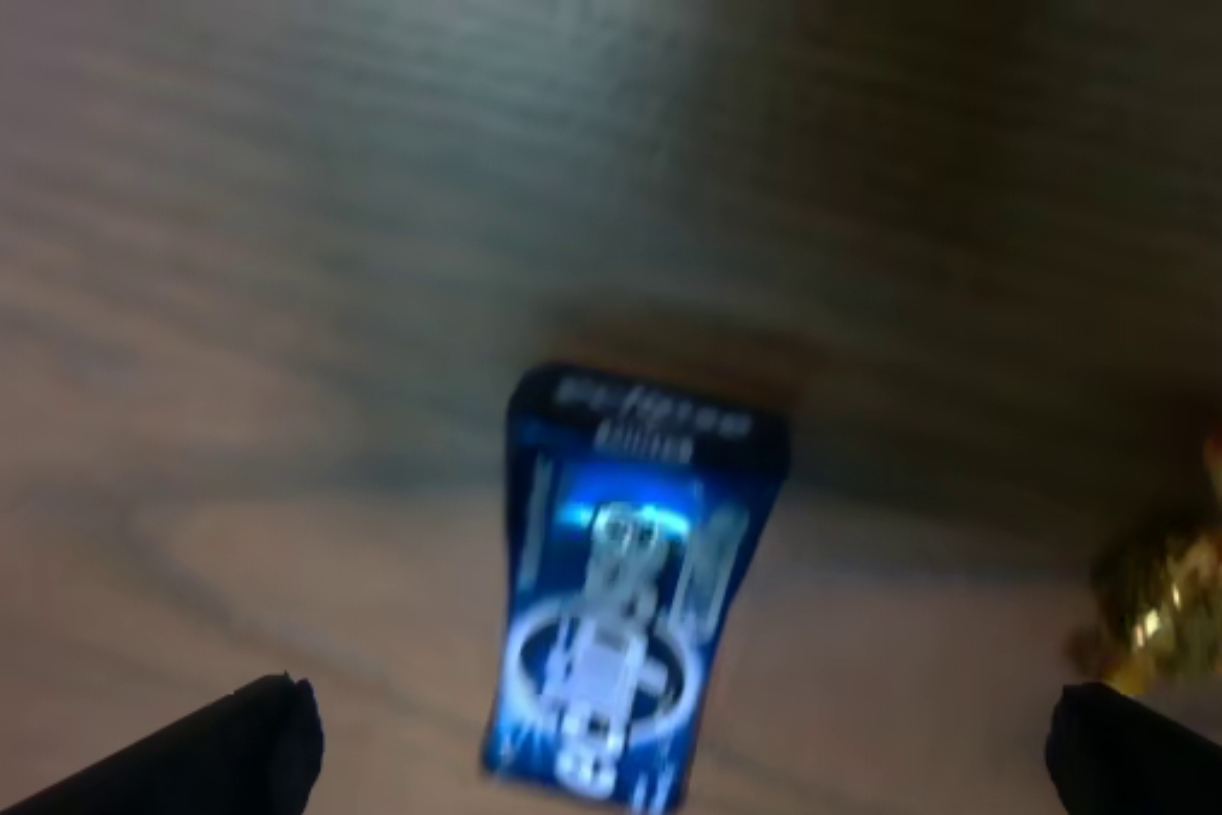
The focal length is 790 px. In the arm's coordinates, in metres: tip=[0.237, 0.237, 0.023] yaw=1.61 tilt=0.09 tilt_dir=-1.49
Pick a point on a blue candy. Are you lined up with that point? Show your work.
Blue candy: pixel (625, 591)
Going straight down, the gripper lands at: (706, 601)
Offset right in the image ≈ -0.012 m
Offset up in the image ≈ 0.001 m
Image right, in the arm's axes = (cos(yaw), sin(yaw)) = (cos(1.61), sin(1.61)) = (-0.039, 0.999)
Image up, in the arm's axes = (-sin(yaw), cos(yaw)) = (-0.999, -0.039)
Move = offset right × image right + offset up × image up = -0.012 × (-0.039, 0.999) + 0.001 × (-0.999, -0.039) = (-0.001, -0.012) m
New position = tip + move = (0.237, 0.237) + (-0.001, -0.012) = (0.236, 0.225) m
Length of the move = √((-0.001)² + (-0.012)²) = 0.012 m
Lined up (within 0.02 m)? 0.012 < 0.02, so yes
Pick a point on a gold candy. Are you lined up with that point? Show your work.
Gold candy: pixel (1191, 579)
Going straight down, the gripper lands at: (706, 601)
Offset right in the image ≈ 0.071 m
Offset up in the image ≈ 0.002 m
Image right, in the arm's axes = (cos(yaw), sin(yaw)) = (cos(1.61), sin(1.61)) = (-0.039, 0.999)
Image up, in the arm's axes = (-sin(yaw), cos(yaw)) = (-0.999, -0.039)
Move = offset right × image right + offset up × image up = 0.071 × (-0.039, 0.999) + 0.002 × (-0.999, -0.039) = (-0.005, 0.071) m
New position = tip + move = (0.237, 0.237) + (-0.005, 0.071) = (0.232, 0.308) m
Length of the move = √((-0.005)² + 0.071²) = 0.071 m
Lined up (within 0.02 m)? 0.071 ≥ 0.02, so no
